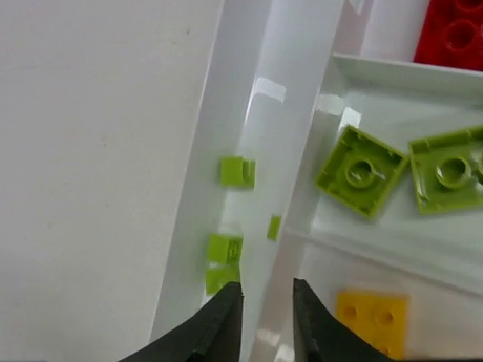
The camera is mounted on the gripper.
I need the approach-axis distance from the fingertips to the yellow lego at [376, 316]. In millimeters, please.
10mm
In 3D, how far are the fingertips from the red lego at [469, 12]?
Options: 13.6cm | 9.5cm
13.6cm
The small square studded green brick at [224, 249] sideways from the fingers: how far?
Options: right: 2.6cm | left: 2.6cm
left: 2.6cm
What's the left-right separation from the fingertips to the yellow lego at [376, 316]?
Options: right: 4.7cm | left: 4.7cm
right: 4.7cm
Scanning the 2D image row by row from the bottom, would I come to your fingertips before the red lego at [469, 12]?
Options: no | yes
yes
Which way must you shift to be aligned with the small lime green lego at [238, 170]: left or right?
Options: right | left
left
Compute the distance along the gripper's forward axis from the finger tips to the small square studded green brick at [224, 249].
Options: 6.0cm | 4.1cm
6.0cm
